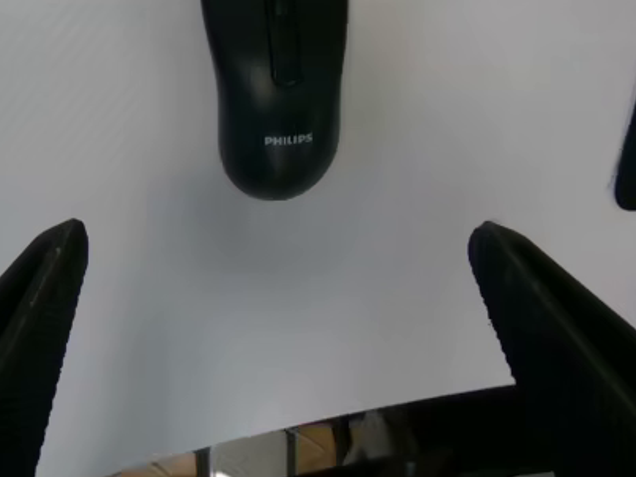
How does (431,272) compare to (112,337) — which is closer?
(112,337)

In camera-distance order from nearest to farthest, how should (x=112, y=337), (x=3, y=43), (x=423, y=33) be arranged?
(x=3, y=43)
(x=423, y=33)
(x=112, y=337)

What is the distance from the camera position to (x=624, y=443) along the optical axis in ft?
0.261

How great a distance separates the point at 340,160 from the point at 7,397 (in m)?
0.204

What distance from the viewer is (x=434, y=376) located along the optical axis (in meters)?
0.328

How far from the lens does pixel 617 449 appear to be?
0.264ft

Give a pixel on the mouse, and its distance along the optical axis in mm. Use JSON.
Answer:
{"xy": [276, 82], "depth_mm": 200}

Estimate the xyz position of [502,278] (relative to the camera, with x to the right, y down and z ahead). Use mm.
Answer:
(38, 9, 114)

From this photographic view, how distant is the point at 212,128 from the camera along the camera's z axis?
235 mm

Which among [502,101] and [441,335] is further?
[441,335]

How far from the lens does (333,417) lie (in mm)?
324

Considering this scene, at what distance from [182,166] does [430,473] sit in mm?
290

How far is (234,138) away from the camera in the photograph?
0.705ft

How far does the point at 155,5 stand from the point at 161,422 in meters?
0.227

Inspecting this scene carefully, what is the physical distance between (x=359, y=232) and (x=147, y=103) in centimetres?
12.5

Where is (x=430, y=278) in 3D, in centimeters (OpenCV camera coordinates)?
(6.1, 2.3, 29.8)

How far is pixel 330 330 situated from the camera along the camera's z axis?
11.65 inches

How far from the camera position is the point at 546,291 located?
102mm
